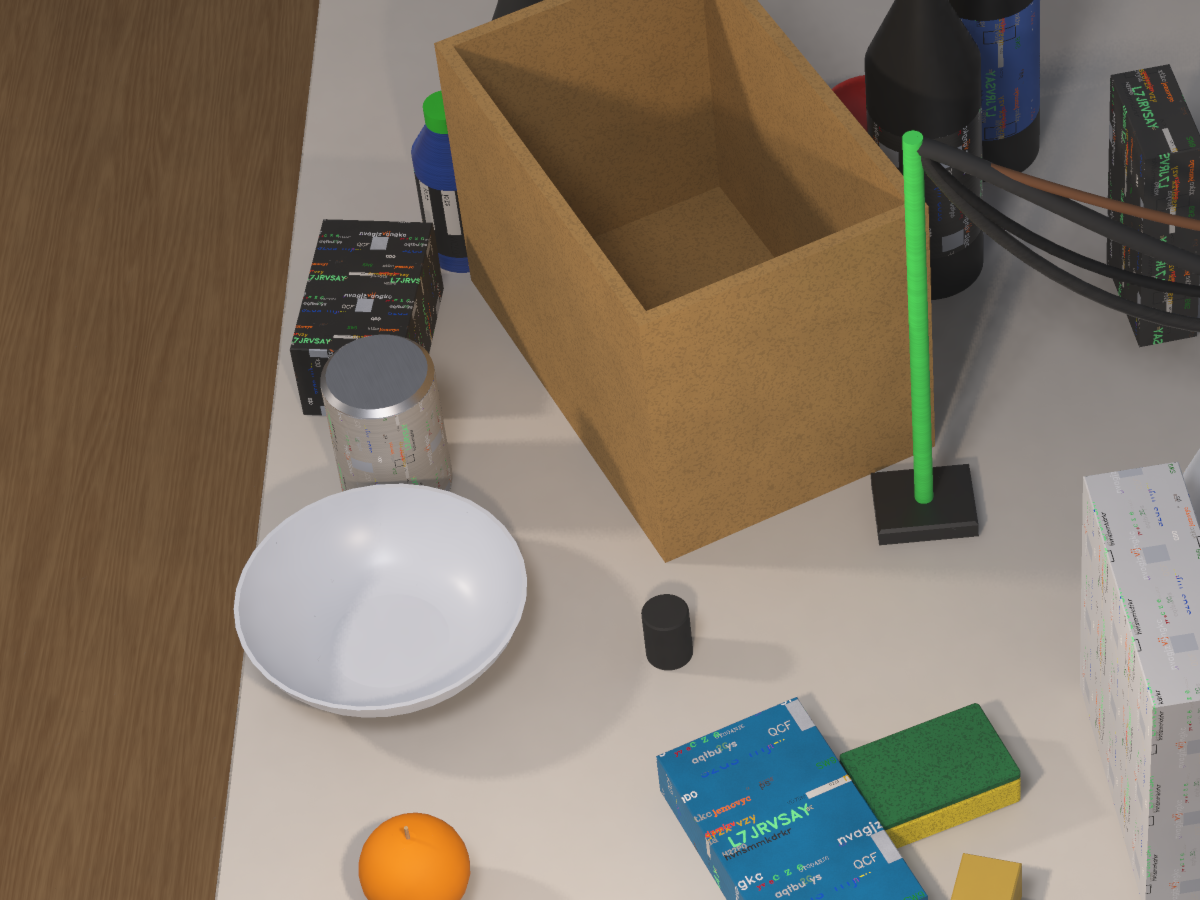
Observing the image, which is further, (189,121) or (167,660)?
(189,121)

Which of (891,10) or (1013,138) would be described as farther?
(1013,138)

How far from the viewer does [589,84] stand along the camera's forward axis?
99.13 inches

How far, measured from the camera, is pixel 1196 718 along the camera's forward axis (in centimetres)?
206.9

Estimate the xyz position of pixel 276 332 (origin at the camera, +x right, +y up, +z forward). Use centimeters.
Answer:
(-31.0, 11.3, 358.2)

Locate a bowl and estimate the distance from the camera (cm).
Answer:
(381,599), 240.9 cm

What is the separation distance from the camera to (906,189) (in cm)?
220.7

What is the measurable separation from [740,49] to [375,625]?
456mm

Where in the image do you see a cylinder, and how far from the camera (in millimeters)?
[667,632], 2326 millimeters

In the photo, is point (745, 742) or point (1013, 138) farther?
point (1013, 138)

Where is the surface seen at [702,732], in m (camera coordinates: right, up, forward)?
(0.064, -0.175, 2.320)

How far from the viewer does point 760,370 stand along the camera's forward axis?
233.1cm

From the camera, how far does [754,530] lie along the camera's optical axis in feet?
7.964

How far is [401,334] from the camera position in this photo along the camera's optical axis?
248.3 centimetres

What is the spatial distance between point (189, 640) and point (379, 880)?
1156 millimetres

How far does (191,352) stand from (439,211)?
1045mm

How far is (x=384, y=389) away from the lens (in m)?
2.388

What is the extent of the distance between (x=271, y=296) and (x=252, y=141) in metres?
0.225

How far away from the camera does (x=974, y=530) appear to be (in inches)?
94.52
